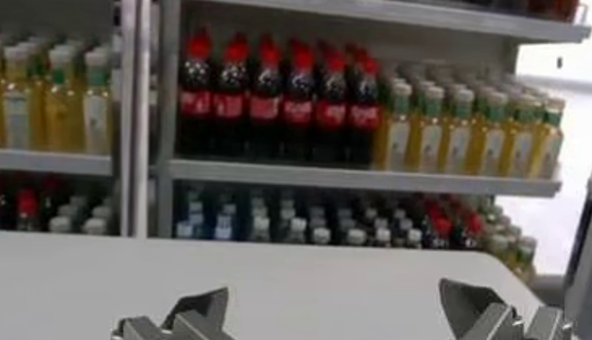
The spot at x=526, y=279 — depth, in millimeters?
Looks like 1257 millimeters.
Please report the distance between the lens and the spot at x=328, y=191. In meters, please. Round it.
Maybe 1.43 meters.
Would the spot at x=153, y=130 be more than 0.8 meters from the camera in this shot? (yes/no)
Yes.
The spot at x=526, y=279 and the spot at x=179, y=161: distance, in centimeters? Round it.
Looks like 85 centimeters.
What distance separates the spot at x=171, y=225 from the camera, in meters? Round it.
Roughly 1.17 meters.
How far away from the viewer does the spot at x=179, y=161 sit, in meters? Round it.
About 1.10 meters from the camera.
